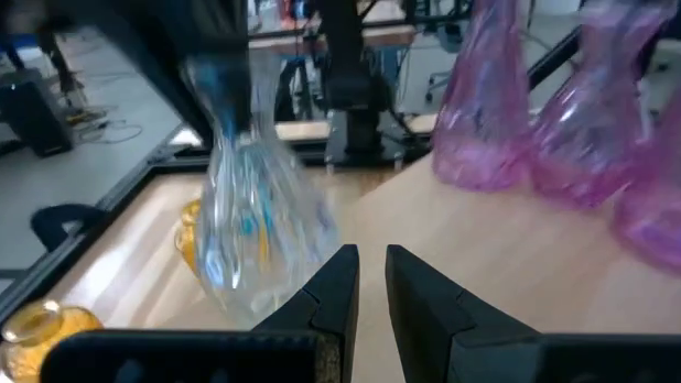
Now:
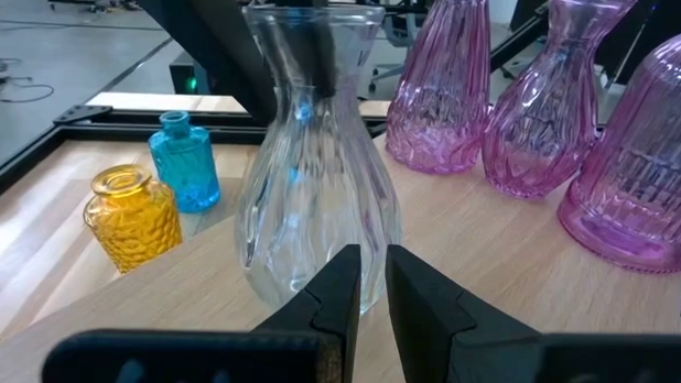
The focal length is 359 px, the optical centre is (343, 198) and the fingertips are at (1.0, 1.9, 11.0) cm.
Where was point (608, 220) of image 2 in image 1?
[666, 227]
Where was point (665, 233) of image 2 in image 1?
out of view
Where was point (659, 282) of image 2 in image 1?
out of view
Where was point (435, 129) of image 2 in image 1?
[477, 148]
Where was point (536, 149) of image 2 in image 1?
[581, 161]
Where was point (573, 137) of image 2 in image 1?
[620, 147]
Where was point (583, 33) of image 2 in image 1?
[617, 49]
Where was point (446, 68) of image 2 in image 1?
[484, 90]
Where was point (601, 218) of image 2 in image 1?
[657, 226]
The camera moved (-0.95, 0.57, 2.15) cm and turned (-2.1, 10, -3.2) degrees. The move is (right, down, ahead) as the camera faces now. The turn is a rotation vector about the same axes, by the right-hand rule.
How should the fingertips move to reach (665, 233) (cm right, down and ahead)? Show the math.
Same point in image 1: out of view, so can't triangulate
Depth by eye ≈ 16.3 cm
Right of the camera ≈ 14.8 cm
Down from the camera ≈ 1.6 cm
From the fingertips = (right, down, depth) − fingertips = (14.8, 1.6, 16.3) − (1.0, 1.9, 11.0) = (13.8, -0.3, 5.3) cm
Between the fingers? no
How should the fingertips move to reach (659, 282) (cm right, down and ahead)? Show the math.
Same point in image 1: out of view, so can't triangulate
Depth by eye ≈ 17.4 cm
Right of the camera ≈ 15.5 cm
Down from the camera ≈ 4.1 cm
From the fingertips = (right, down, depth) − fingertips = (15.5, 4.1, 17.4) − (1.0, 1.9, 11.0) = (14.5, 2.2, 6.4) cm
Between the fingers? no
